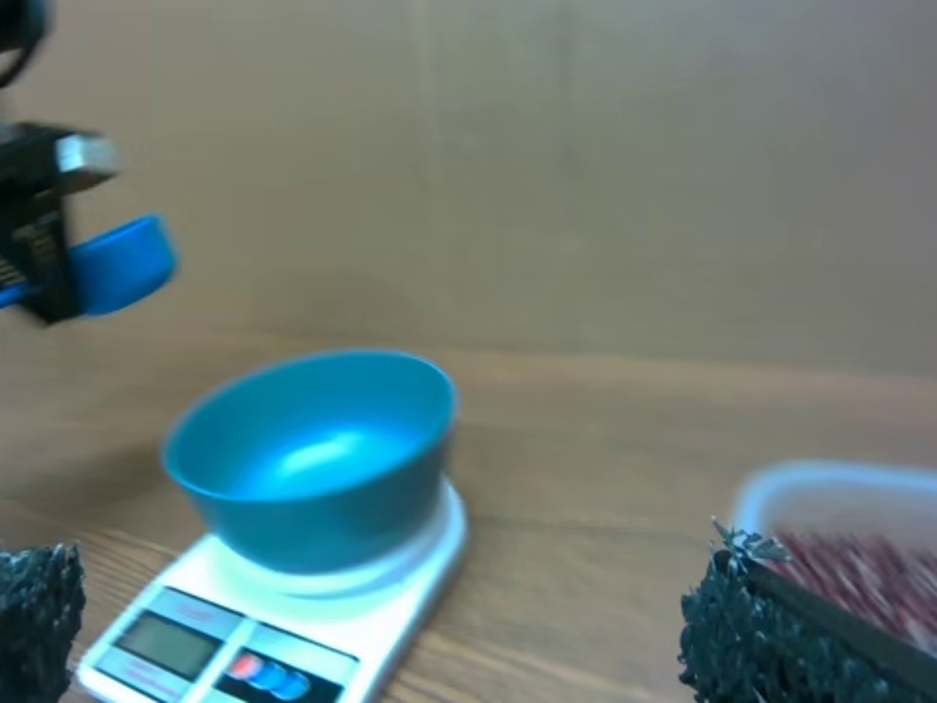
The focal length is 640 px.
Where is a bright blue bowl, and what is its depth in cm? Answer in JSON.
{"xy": [307, 452], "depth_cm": 43.6}
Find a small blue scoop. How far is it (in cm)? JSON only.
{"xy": [123, 262], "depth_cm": 41.0}
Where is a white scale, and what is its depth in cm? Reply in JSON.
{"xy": [237, 633], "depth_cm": 32.6}
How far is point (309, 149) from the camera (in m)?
0.700
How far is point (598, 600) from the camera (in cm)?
34.0
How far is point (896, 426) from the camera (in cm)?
44.8
